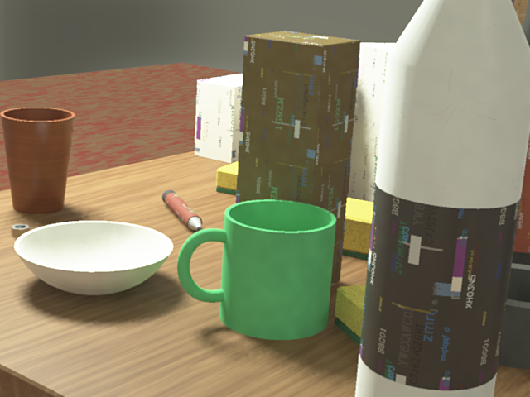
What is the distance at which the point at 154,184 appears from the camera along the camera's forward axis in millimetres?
1150

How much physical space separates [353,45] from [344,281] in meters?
0.213

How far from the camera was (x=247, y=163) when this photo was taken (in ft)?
2.692

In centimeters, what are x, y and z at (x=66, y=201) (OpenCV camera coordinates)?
(-21.7, 0.3, 106.0)

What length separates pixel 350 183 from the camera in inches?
42.14

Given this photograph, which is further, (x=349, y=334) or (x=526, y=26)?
(x=526, y=26)

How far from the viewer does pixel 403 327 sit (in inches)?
22.90

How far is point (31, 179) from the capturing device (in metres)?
0.993

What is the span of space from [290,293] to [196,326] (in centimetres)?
8.1

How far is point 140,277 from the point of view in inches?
31.09

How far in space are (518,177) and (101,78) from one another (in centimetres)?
598.6

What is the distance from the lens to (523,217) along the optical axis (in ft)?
2.773

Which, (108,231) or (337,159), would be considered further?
(108,231)

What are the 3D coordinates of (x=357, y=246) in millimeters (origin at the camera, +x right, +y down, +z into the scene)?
(89, 46, 930)

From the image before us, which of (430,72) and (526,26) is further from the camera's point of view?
(526,26)

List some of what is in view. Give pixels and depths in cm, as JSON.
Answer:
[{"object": "mug", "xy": [269, 268], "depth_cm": 72.4}, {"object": "marker", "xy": [182, 211], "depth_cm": 100.2}]

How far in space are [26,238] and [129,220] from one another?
0.186m

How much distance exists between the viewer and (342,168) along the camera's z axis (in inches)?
32.69
